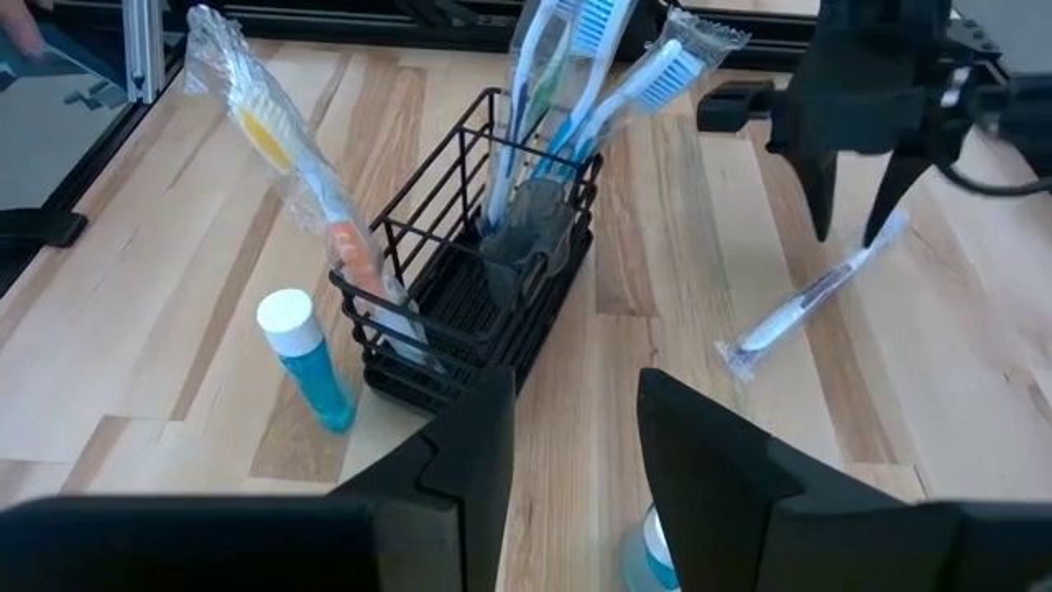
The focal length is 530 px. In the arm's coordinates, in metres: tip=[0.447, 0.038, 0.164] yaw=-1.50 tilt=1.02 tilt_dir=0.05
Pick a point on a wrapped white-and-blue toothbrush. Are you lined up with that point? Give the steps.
Wrapped white-and-blue toothbrush: at (816, 305)
Where the gripper would land if lowered vertically: (535, 566)
Gap right in the image ≈ 0.180 m
Gap up in the image ≈ 0.152 m
Image right, in the arm's axes = (cos(yaw), sin(yaw)) = (cos(-1.50), sin(-1.50)) = (0.071, -0.997)
Image up, in the arm's axes = (-sin(yaw), cos(yaw)) = (0.997, 0.071)
Move = gap right * image right + gap up * image up = 0.180 * (0.071, -0.997) + 0.152 * (0.997, 0.071) = (0.164, -0.169) m
Goal = tip + move = (0.447, 0.038) + (0.164, -0.169) = (0.611, -0.131) m
Length of the move = sqrt(0.164^2 + (-0.169)^2) = 0.235 m
Lined up (within 0.02 m)? 0.235 >= 0.02, so no
